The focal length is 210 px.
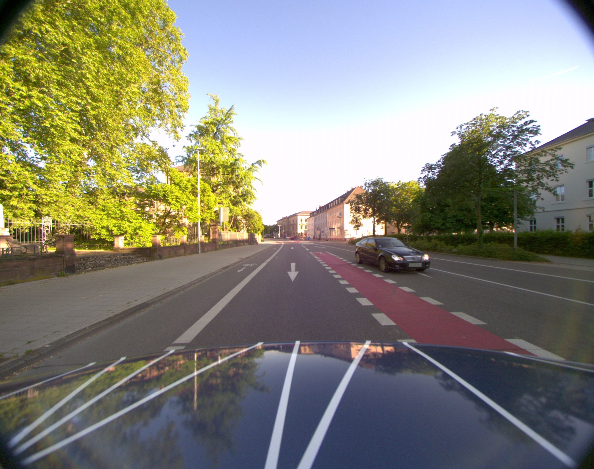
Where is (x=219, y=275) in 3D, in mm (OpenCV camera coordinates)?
(-3435, 1693, 9088)

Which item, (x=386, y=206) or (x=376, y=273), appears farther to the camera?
(x=386, y=206)

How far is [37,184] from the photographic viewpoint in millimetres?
18406

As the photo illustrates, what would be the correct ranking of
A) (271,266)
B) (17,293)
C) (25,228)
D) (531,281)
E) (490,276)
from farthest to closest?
(25,228), (271,266), (490,276), (531,281), (17,293)

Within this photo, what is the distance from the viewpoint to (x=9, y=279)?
237 inches

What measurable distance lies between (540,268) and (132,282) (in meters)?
18.2

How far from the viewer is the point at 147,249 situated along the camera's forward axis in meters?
12.2

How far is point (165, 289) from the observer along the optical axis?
6.43 meters

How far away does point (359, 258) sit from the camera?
35.3ft

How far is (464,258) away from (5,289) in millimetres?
22124

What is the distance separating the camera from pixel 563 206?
26.6 metres

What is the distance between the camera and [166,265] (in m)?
11.3

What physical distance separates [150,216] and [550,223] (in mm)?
47122

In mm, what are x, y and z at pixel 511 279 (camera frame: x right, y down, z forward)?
(7651, 1539, 7470)

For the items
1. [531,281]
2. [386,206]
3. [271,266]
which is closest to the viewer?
[531,281]

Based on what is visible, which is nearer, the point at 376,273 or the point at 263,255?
the point at 376,273

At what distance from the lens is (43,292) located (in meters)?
5.89

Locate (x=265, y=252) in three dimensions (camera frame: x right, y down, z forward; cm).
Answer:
(-339, 167, 2196)

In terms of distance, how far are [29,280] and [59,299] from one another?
2.48 meters

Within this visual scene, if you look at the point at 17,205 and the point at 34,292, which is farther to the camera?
the point at 17,205

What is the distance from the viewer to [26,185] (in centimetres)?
1490

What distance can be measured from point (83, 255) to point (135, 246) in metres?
2.98

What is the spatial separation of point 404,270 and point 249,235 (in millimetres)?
29843
